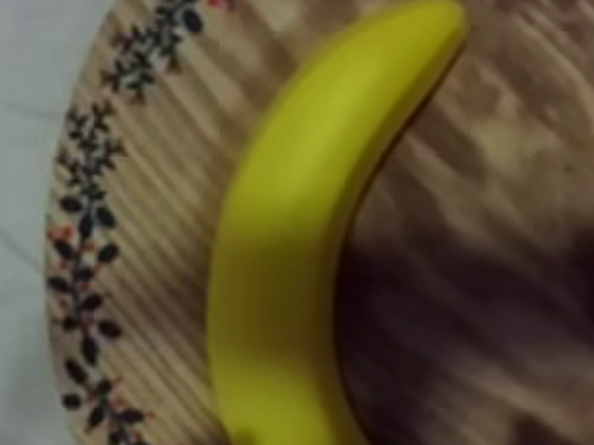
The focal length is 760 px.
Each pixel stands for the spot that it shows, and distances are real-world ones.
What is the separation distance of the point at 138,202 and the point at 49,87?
5.9 cm

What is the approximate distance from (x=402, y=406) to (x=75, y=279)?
114 mm

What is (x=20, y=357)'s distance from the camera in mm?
268

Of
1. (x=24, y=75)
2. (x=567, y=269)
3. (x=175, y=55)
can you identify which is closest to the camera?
(x=567, y=269)

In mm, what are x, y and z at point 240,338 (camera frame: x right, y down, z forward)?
(-16, 31, 205)

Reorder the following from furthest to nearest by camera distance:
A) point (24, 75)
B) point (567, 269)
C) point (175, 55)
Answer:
point (24, 75) → point (175, 55) → point (567, 269)

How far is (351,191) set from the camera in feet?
0.680

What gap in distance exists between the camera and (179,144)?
0.232m

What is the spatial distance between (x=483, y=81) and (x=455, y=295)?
2.41 inches

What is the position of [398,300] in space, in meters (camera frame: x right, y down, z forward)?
(0.029, 0.023, 0.217)

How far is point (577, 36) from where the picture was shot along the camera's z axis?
0.196m

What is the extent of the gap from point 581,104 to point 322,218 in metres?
0.078

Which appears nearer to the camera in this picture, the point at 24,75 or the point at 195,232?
the point at 195,232

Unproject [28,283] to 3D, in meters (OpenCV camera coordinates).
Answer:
(-0.098, 0.021, 0.264)

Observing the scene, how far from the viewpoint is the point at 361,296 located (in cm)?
22.1

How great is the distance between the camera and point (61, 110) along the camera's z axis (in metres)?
0.255

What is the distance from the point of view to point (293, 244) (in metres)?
0.203

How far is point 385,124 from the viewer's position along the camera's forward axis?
0.676ft

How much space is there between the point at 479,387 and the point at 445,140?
2.83 inches

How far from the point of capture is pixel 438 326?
0.215 metres

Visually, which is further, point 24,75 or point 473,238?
point 24,75

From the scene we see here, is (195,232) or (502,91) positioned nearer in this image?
(502,91)

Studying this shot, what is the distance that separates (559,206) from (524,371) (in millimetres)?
49
